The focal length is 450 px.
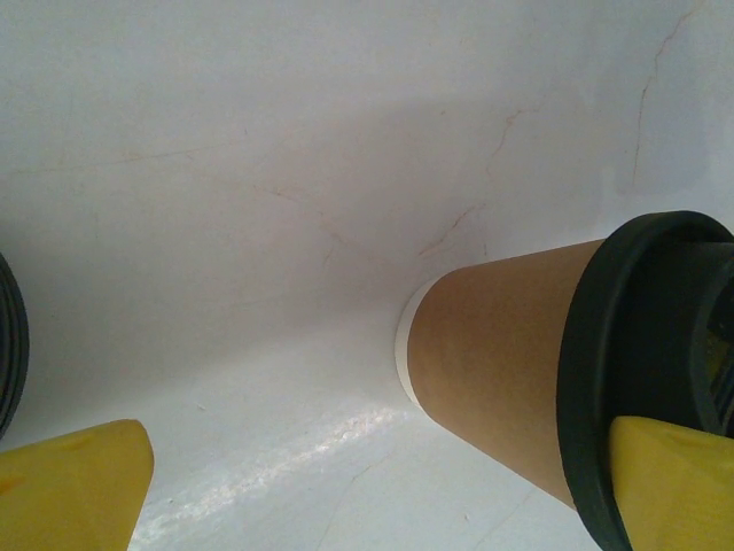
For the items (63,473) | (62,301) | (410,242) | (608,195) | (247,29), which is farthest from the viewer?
(608,195)

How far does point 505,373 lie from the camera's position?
11.2 centimetres

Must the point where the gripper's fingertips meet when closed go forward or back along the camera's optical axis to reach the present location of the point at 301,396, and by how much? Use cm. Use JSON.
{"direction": "forward", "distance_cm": 6.3}

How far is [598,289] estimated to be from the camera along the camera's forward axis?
0.094m

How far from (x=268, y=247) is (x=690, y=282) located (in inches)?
4.58

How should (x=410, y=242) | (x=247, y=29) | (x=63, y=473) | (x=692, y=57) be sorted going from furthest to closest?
(x=692, y=57), (x=410, y=242), (x=247, y=29), (x=63, y=473)

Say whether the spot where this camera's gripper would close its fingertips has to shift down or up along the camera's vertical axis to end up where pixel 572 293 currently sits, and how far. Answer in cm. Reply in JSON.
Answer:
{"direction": "up", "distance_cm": 3.1}

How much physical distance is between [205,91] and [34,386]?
0.098 m

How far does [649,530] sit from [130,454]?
98 mm

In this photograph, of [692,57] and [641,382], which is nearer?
[641,382]

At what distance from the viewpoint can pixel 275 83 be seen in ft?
0.503

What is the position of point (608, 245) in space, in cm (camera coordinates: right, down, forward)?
(5.5, -0.7, 10.2)

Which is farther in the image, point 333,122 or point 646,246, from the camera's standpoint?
point 333,122

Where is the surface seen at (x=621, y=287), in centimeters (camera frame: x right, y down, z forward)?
(5.2, 0.3, 9.3)

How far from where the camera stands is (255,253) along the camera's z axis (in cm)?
14.9

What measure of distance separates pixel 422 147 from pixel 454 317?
0.079 meters

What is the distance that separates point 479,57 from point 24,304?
0.194 m

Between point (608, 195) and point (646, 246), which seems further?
point (608, 195)

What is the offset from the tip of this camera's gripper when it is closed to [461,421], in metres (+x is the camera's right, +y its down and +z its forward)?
(0.027, 0.009, 0.042)

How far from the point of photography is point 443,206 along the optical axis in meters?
0.189

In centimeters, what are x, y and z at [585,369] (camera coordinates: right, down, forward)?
(4.4, 1.9, 9.0)

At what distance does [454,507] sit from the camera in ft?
0.625

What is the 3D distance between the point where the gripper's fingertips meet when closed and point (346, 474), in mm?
82

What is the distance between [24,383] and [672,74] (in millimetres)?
362

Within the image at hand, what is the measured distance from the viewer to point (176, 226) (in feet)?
0.450

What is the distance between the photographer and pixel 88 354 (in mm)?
125

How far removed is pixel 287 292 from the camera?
15.5cm
